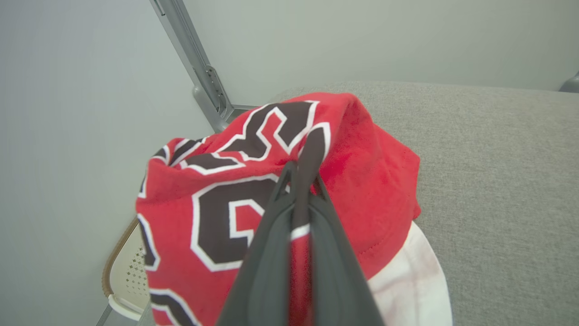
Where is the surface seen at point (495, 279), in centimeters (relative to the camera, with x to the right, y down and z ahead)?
(14.7, 8.3, 15.2)

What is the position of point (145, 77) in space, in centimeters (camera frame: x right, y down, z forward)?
(-30.8, -18.3, 45.9)

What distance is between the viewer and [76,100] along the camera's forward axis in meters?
0.345

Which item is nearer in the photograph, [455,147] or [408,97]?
[455,147]

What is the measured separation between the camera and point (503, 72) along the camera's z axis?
472 mm

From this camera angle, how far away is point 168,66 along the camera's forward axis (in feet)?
1.686

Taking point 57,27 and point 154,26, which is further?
point 154,26

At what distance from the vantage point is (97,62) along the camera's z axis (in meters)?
0.365

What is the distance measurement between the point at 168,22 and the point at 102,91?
0.236 meters

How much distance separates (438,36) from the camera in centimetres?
46.2

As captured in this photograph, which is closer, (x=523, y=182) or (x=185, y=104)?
(x=523, y=182)

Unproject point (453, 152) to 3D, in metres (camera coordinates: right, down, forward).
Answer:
(0.173, -0.011, 0.229)

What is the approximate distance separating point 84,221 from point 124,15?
0.388m

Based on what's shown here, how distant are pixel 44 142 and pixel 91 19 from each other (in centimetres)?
21.6

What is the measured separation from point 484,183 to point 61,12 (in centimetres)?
59.3

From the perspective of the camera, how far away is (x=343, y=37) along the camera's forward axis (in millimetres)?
522

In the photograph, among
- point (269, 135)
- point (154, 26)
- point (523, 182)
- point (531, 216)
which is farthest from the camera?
point (154, 26)

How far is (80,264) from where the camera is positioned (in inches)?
15.04

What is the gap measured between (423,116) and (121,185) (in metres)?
0.546

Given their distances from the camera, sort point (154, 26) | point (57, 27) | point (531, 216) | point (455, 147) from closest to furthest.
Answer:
point (531, 216) → point (455, 147) → point (57, 27) → point (154, 26)

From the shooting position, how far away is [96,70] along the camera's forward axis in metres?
0.367

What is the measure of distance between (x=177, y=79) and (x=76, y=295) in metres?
0.490

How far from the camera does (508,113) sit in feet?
0.855
